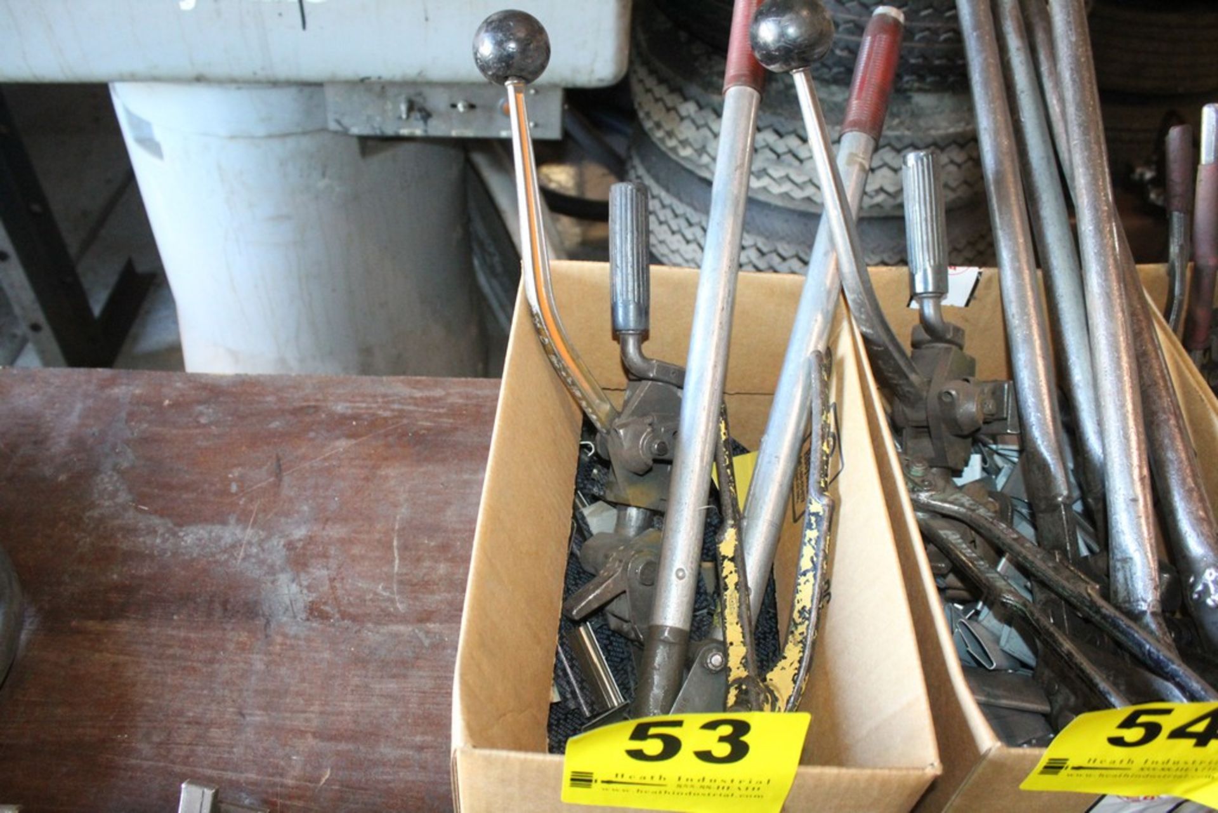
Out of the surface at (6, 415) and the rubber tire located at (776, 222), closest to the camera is the surface at (6, 415).
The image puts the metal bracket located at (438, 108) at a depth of 4.9 ft.
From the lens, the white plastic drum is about 5.3 ft away.
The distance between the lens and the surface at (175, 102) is 4.9 ft.
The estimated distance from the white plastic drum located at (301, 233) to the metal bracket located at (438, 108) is 0.9 ft.
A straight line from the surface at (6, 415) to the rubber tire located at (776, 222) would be 3.1 ft long.
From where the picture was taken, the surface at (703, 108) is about 5.3 ft away.
